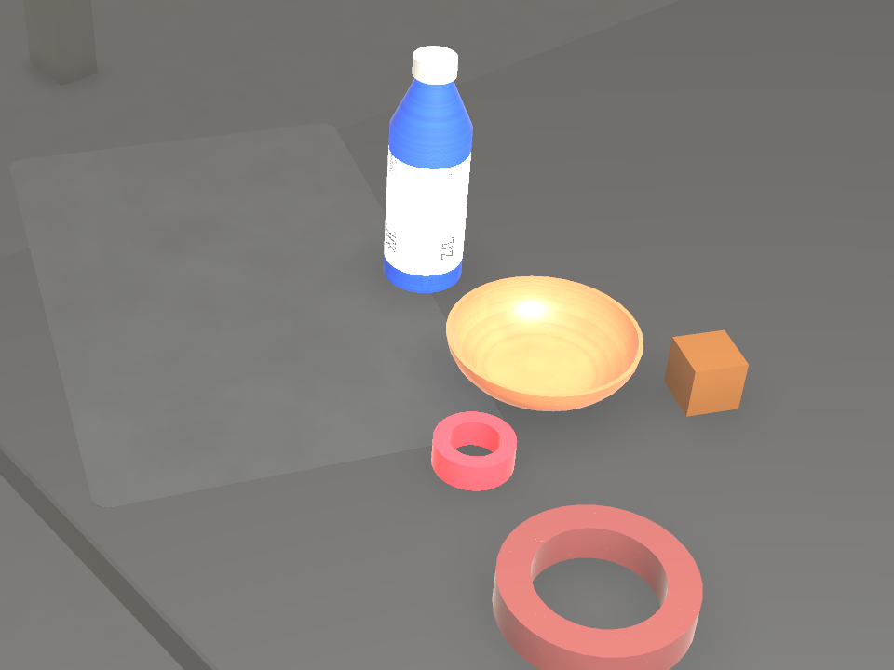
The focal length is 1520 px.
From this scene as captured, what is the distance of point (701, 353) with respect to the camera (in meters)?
0.984

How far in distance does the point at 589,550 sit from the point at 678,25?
723 mm

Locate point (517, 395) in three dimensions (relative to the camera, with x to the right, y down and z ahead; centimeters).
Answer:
(4.4, 3.8, 94.7)

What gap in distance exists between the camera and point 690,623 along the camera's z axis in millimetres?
816

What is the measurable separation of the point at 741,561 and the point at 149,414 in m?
0.376

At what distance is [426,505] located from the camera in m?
0.910

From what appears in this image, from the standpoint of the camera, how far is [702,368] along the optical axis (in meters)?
0.971

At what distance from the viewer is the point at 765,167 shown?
125.1 cm

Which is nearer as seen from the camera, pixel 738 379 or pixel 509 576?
pixel 509 576

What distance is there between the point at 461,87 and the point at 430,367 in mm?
393

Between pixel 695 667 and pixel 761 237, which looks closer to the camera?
pixel 695 667

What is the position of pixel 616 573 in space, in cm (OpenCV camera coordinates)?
(9.8, 13.7, 87.5)

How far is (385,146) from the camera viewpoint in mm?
1239

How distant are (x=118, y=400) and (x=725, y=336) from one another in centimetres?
39.6

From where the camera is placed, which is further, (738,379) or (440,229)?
(440,229)

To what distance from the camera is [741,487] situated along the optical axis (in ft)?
3.083

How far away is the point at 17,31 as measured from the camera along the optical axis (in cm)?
289.7
